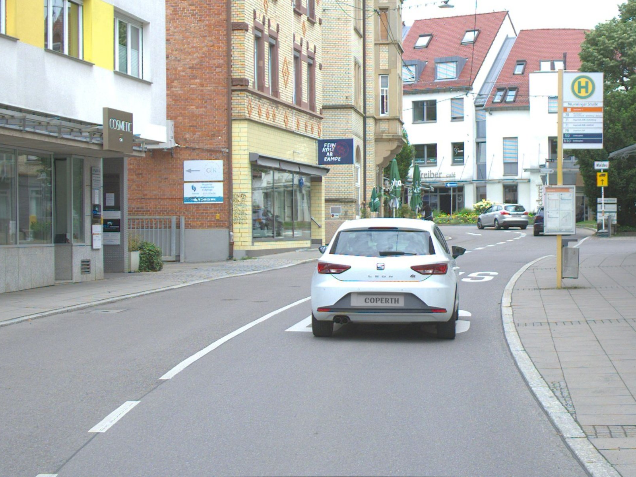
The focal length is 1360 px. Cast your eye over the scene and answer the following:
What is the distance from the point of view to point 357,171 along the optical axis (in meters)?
55.4

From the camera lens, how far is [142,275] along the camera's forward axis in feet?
98.5

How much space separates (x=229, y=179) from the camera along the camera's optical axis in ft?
131

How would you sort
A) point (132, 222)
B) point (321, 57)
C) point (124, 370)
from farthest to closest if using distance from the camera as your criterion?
1. point (321, 57)
2. point (132, 222)
3. point (124, 370)

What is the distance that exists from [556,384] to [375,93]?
4760cm

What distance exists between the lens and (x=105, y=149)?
87.4 feet

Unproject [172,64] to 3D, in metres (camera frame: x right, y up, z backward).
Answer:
(-3.47, 4.13, -32.58)

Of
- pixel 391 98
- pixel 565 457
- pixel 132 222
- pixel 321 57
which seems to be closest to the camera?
pixel 565 457

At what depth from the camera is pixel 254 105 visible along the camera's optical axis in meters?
39.7

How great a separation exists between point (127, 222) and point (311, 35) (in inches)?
615

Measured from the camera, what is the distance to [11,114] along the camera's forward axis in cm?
2252

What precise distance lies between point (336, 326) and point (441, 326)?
1248 mm

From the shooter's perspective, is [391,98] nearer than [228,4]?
No

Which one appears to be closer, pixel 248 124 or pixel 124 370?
pixel 124 370

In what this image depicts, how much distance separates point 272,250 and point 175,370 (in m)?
27.9

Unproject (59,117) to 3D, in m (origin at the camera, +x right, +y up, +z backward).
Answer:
(-4.96, 2.31, -26.14)

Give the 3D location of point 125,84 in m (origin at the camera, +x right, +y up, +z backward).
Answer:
(-4.14, 3.30, -29.39)

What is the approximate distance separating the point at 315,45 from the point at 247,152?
8.26 metres

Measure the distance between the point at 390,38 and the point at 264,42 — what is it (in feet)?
68.9

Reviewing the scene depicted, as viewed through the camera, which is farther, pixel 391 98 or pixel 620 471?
pixel 391 98

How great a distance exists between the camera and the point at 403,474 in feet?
27.3

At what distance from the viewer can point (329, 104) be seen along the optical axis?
160 feet

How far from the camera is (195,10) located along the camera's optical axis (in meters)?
40.1
